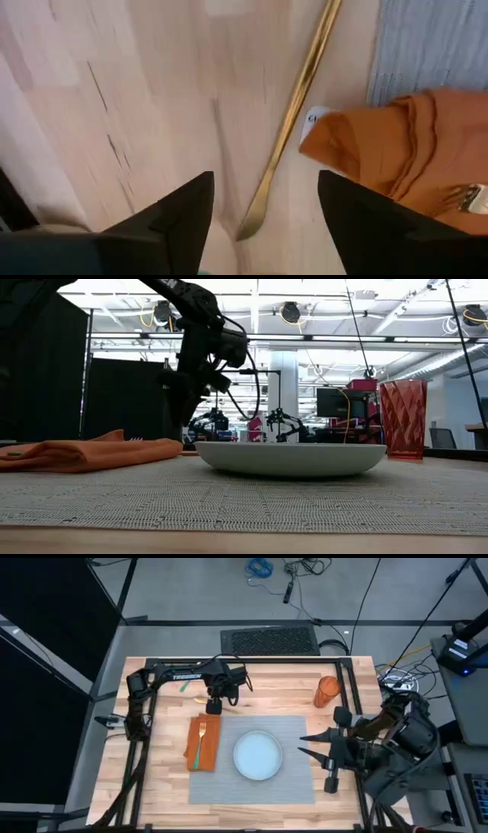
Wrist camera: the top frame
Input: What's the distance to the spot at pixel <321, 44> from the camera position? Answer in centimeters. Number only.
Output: 13.1
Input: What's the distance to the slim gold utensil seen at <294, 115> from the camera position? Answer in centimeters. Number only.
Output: 15.2
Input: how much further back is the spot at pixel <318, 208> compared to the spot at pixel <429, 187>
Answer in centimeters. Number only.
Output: 5.6
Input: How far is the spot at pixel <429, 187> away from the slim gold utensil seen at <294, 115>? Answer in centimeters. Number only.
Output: 8.3
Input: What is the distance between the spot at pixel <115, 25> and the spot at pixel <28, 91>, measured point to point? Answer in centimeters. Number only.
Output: 7.9
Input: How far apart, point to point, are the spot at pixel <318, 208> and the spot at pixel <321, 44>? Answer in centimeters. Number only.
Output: 11.8
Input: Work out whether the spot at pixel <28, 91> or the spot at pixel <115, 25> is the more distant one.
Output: spot at pixel <28, 91>
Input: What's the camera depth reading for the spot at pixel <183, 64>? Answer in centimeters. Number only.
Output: 14.2
